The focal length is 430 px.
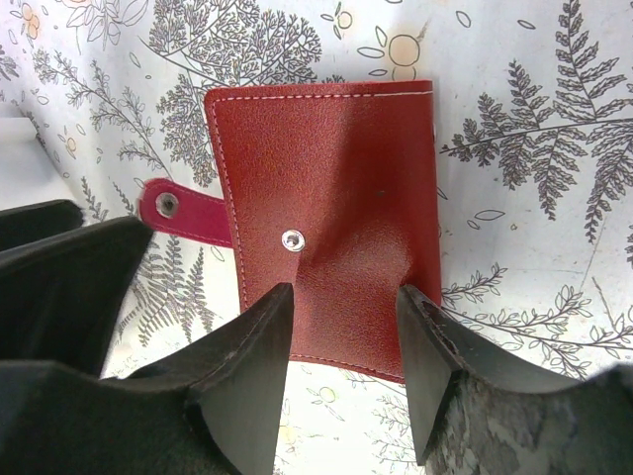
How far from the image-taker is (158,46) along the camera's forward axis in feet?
0.64

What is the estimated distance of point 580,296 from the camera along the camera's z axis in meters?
0.13

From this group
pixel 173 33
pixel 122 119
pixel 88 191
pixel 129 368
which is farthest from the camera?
pixel 129 368

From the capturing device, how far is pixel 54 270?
13.6 cm

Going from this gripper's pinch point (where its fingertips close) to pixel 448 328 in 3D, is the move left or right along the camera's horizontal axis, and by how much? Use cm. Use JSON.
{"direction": "right", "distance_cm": 2.1}

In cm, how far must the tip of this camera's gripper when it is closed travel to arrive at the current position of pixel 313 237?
2.3

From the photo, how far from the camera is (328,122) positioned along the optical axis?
0.13m

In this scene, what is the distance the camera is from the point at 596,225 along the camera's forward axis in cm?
11.9

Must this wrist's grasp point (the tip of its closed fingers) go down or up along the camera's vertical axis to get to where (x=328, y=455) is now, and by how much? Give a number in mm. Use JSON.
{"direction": "down", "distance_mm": 85}

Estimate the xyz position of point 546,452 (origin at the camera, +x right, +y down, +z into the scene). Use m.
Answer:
(0.025, 0.023, 0.044)

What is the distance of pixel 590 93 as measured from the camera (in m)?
0.11

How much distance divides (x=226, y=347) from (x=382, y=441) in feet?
0.41

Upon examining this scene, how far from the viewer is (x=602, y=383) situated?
0.111 ft

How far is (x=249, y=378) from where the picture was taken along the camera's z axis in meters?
0.09

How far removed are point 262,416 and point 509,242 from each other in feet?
0.30

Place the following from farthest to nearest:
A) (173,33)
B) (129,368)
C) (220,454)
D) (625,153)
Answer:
(129,368), (173,33), (625,153), (220,454)

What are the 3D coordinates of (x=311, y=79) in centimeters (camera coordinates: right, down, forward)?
(-0.2, -5.8, 15.9)

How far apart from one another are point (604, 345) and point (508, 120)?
0.08 m

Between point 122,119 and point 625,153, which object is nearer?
point 625,153

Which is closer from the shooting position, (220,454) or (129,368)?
(220,454)

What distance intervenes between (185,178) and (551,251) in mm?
161

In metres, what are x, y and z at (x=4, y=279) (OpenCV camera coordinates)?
(-0.087, 0.012, 0.124)

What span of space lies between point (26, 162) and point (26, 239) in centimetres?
10.8

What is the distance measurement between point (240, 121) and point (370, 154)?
0.04 meters

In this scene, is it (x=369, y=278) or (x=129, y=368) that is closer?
(x=369, y=278)

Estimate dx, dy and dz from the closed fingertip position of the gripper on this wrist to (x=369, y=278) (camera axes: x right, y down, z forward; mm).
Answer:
(9, -5, 3)

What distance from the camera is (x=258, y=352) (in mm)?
93
